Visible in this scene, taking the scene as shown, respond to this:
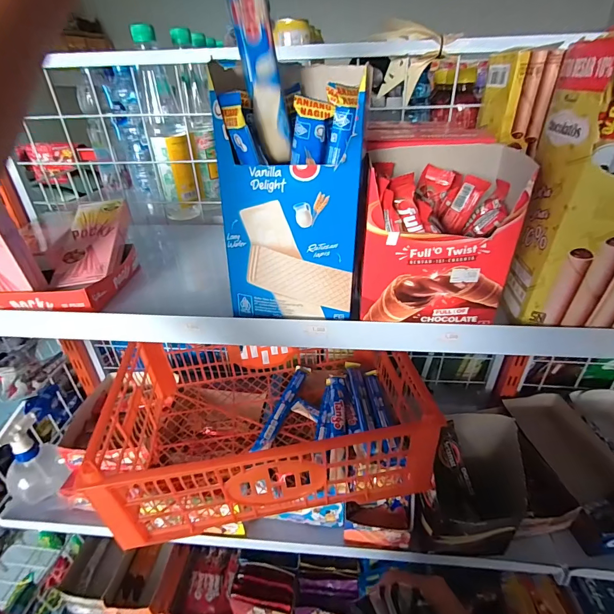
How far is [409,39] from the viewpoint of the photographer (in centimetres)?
44.9

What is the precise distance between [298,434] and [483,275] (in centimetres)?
39.1

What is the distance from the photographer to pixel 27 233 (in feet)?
1.96

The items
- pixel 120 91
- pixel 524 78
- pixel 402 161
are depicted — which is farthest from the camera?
pixel 120 91

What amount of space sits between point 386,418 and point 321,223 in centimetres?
36.9

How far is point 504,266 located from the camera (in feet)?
0.91

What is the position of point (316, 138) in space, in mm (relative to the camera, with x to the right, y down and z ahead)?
(7, -116, 249)

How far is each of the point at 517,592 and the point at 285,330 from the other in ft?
2.65

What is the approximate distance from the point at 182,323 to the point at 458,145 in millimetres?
285

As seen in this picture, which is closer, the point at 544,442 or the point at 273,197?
the point at 273,197

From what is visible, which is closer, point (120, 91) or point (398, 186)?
point (398, 186)

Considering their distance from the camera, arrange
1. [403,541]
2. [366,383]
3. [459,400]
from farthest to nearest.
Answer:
1. [459,400]
2. [366,383]
3. [403,541]

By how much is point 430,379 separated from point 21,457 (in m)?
0.73

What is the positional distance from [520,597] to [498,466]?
17.01 inches

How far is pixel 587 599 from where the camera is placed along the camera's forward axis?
0.73 m

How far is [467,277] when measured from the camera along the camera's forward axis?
0.918 ft

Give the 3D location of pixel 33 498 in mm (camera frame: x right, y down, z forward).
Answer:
(-448, 314, 589)

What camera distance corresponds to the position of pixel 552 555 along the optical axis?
1.695 feet

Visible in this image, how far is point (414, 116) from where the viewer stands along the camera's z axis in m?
0.66

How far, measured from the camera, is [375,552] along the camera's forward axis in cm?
53.6

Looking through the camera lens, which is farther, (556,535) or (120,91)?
(120,91)

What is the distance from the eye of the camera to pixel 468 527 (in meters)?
0.47

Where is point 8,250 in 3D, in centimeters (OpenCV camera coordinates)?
(-26.4, -5.0, 31.9)
